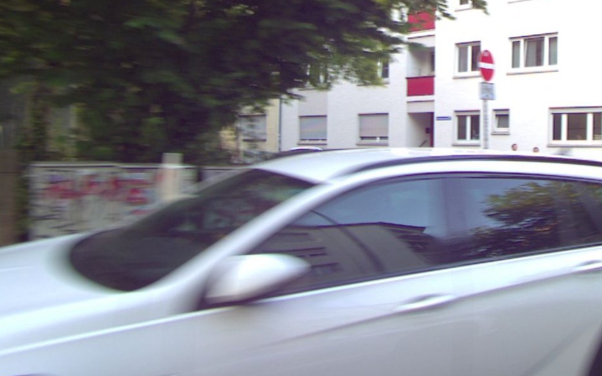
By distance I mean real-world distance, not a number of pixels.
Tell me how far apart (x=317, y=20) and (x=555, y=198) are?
4865 millimetres

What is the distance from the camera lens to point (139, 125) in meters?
7.03

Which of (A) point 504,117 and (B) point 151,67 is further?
(A) point 504,117

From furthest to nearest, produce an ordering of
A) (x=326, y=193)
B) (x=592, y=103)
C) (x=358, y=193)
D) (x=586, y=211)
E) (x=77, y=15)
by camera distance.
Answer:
(x=592, y=103)
(x=77, y=15)
(x=586, y=211)
(x=358, y=193)
(x=326, y=193)

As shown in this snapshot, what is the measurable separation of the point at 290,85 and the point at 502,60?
59.0 feet

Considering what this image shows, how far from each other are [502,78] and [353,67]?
14.2 m

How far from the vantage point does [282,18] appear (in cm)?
695

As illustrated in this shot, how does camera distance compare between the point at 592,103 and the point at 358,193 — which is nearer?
the point at 358,193

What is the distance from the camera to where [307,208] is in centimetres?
258

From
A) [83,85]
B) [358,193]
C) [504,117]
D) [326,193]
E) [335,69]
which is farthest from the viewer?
[504,117]

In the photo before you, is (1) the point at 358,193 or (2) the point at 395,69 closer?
(1) the point at 358,193

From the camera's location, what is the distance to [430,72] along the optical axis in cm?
2698

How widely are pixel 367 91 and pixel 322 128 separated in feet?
11.9

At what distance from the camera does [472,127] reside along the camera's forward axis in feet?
94.0

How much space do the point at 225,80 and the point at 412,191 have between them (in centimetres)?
508

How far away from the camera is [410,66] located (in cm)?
2833

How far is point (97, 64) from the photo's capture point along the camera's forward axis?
707cm

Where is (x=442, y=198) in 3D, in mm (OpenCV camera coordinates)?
(607, 46, 2664)

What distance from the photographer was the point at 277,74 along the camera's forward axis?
8.12m

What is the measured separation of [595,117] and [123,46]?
23.1 metres

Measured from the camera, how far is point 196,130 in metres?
7.40

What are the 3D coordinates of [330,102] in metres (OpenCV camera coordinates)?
(1.51, -4.08, 31.56)

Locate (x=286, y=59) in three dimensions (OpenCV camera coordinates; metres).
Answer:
(-0.17, -1.63, 8.41)
